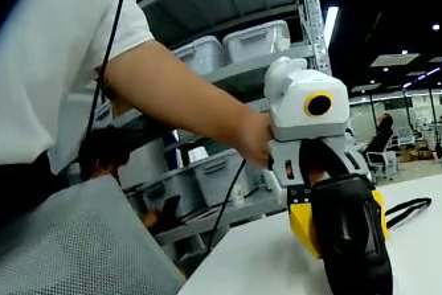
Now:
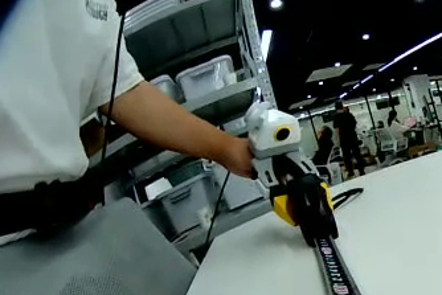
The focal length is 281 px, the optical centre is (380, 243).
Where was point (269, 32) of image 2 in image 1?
[335, 9]
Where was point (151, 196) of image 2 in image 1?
[191, 162]
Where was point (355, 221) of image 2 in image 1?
[421, 267]
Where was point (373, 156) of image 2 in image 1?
[431, 151]
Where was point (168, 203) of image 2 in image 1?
[201, 173]
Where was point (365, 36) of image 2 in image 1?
[436, 26]
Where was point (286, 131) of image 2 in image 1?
[325, 102]
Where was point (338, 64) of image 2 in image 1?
[405, 52]
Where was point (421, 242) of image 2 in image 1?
out of view
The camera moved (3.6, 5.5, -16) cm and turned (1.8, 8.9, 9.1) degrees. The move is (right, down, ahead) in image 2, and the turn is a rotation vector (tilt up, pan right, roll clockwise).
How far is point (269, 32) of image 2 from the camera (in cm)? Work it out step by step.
Match in image 1: (335, 9)
Lens distortion: too large to triangulate
Depth ≈ 252.6 cm
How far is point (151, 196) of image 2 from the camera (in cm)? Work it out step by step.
Match in image 1: (191, 162)
Lens distortion: too large to triangulate
Depth ≈ 218.3 cm
